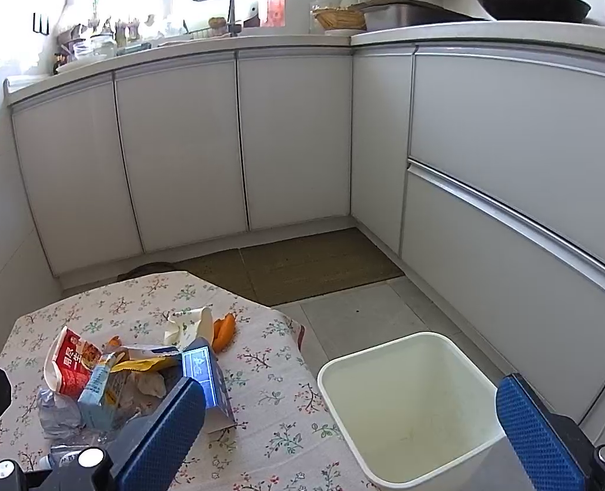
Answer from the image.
Which of the surface at (123,337) and the surface at (90,258) is the camera farther from?
=> surface at (90,258)
What's the depth of the surface at (458,343) in this frame, in cm? Digits only.
=> 87.1
Find the real distance, not the image one, between the surface at (517,488) and the surface at (564,239). Give it in cm. Digits only.
=> 48.3
Checking: how far is the surface at (169,460) from my camera right now, in cm? Digits only.
=> 8.1
Is the white bin @ (417,415) set back farther from the camera than the surface at (117,30)? Reply YES or NO.
=> NO
What distance is the surface at (517,488) from the camera at, in cm? Digits only.
=> 48.2
what depth is the surface at (564,239) at
Give it in cm. Digits only.
=> 50.1
